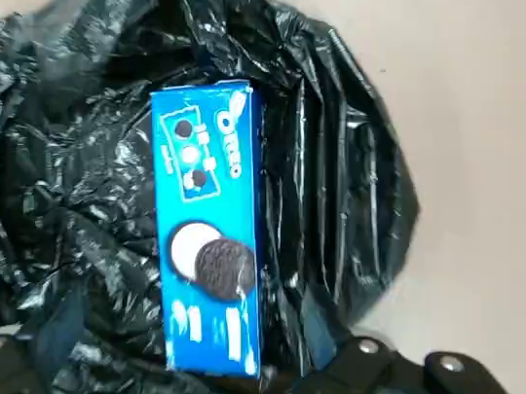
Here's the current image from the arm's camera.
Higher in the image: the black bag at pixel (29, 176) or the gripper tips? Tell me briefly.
The black bag at pixel (29, 176) is higher in the image.
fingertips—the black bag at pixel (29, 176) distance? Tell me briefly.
Around 215 mm, I'd say.
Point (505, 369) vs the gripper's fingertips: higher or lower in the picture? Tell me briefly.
In the picture, point (505, 369) appears lower than the gripper's fingertips.
